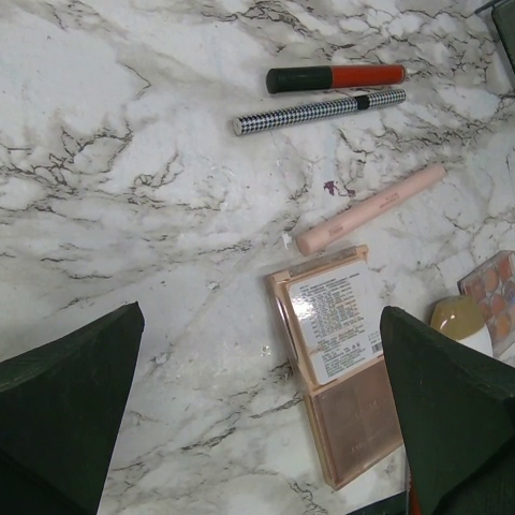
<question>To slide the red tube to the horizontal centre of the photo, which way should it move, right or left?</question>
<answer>left</answer>
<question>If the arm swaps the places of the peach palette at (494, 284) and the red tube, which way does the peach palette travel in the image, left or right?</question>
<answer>left</answer>
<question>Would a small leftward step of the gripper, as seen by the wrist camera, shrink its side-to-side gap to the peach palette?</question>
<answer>no</answer>
